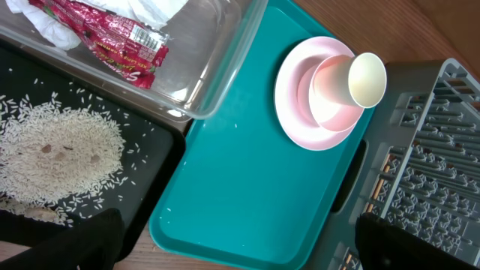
Q: Alignment to the glossy printed snack wrapper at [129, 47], two components please: lateral and vertical. (Unit: cm)
A: 12.5 centimetres left and 4.1 centimetres up.
Q: In gripper-forward terms, how far away is the teal tray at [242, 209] from the tips (cm)?
A: 23.5 centimetres.
Q: how far is the teal tray off the gripper centerline, left or right (cm)?
A: 0.2 centimetres right.
Q: Report the distance the glossy printed snack wrapper lies ahead of the fingertips along the gripper's heading. (Unit: cm)
A: 21.6 centimetres.
